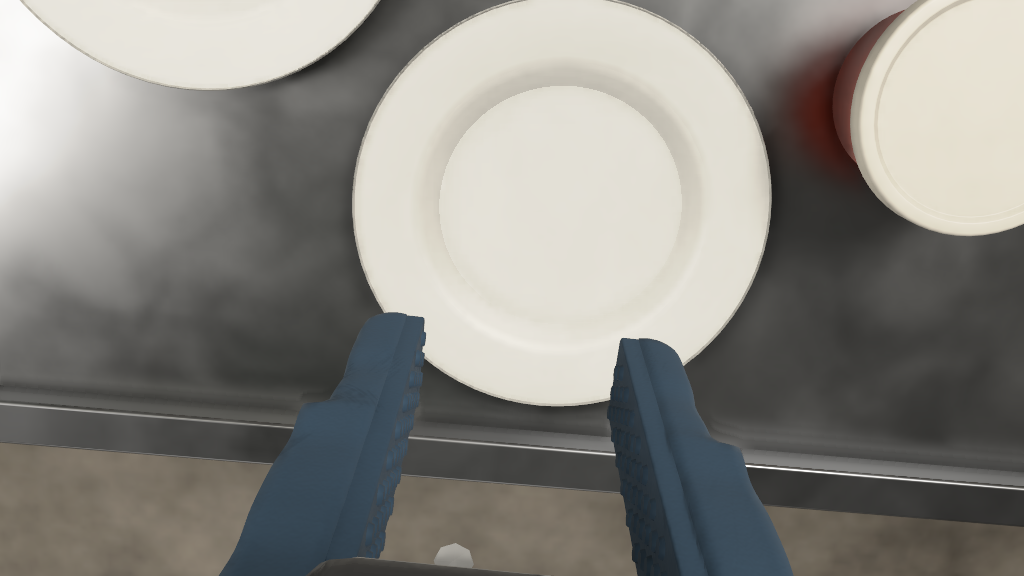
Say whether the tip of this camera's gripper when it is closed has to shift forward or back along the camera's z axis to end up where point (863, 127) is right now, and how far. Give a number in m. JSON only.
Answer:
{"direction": "forward", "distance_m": 0.136}

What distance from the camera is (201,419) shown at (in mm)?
379

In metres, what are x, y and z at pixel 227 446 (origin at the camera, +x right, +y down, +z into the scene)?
(-0.125, 0.070, 0.383)

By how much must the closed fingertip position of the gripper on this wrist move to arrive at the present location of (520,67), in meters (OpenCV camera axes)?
(0.002, -0.101, 0.170)

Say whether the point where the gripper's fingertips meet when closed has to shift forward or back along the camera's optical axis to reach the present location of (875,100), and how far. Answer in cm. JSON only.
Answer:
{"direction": "forward", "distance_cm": 13.3}

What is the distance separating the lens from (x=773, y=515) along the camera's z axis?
1447 millimetres

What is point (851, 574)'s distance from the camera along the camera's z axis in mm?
1484

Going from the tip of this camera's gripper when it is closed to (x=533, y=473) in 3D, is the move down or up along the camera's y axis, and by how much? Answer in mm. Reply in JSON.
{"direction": "down", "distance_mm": 68}

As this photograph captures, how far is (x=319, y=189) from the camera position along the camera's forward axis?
1.194 ft

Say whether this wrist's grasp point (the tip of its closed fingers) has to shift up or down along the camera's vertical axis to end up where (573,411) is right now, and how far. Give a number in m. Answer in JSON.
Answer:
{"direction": "down", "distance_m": 0.041}

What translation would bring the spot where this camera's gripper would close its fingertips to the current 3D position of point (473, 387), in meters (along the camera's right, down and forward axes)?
(-0.018, 0.028, 0.207)

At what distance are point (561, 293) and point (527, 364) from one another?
0.111ft

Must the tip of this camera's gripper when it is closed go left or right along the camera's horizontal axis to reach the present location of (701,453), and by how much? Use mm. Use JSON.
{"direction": "right", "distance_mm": 26}

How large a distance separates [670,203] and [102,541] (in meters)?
1.40

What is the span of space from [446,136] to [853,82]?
15.6 cm

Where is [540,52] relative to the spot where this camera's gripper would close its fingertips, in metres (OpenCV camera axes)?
(0.010, -0.106, 0.167)

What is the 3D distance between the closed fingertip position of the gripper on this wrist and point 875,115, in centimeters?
19.9

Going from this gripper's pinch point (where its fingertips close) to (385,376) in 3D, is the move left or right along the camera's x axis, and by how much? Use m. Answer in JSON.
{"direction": "left", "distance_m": 0.021}

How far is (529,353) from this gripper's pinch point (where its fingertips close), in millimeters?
206

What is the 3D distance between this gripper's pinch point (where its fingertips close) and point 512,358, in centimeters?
20.6
